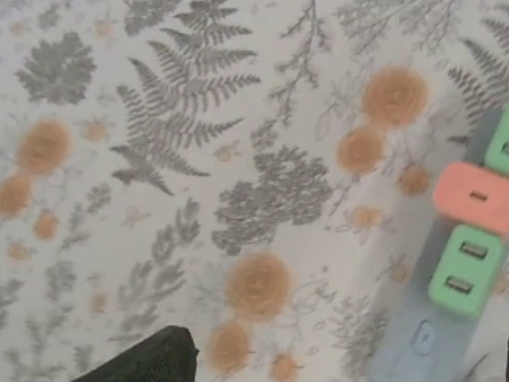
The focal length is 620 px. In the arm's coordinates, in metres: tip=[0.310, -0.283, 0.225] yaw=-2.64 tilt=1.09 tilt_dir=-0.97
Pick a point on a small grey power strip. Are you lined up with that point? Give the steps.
Small grey power strip: pixel (415, 357)
Spot straight below the gripper: (421, 371)
Offset right in the image ≈ -0.004 m
Offset up in the image ≈ 0.008 m
Image right, in the arm's axes = (cos(yaw), sin(yaw)) = (cos(-2.64), sin(-2.64)) = (-0.877, -0.481)
Image up, in the arm's axes = (-sin(yaw), cos(yaw)) = (0.481, -0.877)
Move = offset right × image right + offset up × image up = -0.004 × (-0.877, -0.481) + 0.008 × (0.481, -0.877) = (0.007, -0.005) m
New position = tip + move = (0.310, -0.283) + (0.007, -0.005) = (0.317, -0.288) m
Distance to move = √(0.007² + (-0.005)²) = 0.009 m
Lined up (within 0.02 m)? 0.009 < 0.02, so yes
